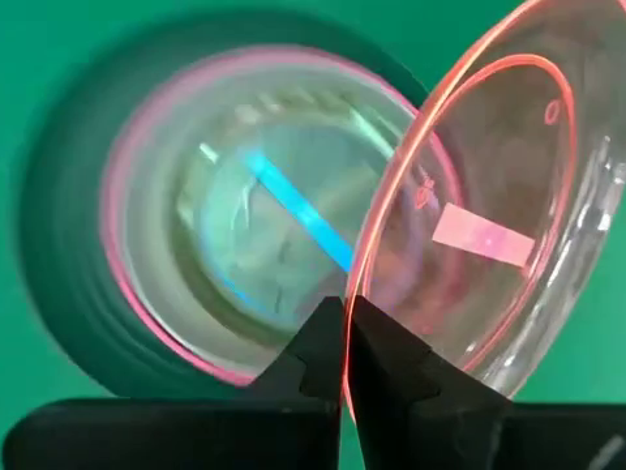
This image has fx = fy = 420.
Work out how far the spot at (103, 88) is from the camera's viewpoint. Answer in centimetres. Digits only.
23.7
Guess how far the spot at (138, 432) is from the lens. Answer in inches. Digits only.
1.4
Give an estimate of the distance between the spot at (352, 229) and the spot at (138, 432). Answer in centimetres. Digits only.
21.2
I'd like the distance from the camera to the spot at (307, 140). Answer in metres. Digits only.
0.256
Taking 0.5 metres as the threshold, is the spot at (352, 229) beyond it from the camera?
No.
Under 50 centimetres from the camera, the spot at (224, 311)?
Yes.
